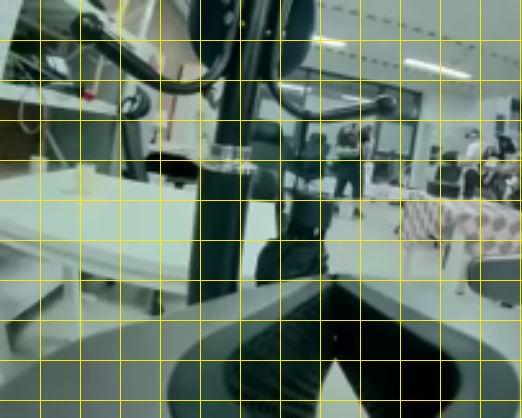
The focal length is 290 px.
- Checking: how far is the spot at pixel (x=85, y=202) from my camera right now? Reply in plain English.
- That's 76.6cm.
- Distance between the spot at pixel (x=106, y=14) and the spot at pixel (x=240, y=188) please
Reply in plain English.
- I'd say 150.9cm.
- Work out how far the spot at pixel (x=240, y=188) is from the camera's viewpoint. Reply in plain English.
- It's about 25.5cm away.
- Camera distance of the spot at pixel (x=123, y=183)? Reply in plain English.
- Around 107.0cm.
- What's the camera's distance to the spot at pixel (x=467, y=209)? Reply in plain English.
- It's about 129.0cm away.
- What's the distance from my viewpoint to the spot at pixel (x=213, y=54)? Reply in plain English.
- Looks like 22.8cm.
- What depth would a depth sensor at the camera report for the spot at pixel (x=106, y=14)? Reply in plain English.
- 118.8cm from the camera.
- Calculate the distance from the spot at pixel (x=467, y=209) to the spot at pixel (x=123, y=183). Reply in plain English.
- It's about 158.8cm.
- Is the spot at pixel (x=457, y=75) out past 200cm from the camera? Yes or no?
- Yes.
